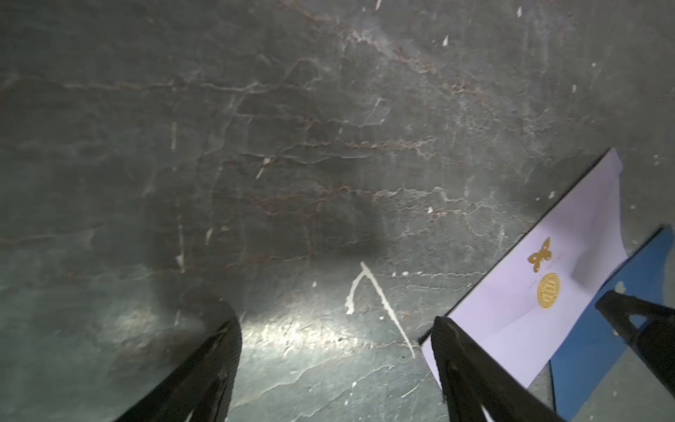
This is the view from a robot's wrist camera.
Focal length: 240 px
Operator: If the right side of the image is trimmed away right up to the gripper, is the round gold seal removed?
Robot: yes
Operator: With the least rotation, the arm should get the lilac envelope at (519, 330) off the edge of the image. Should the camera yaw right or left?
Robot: left
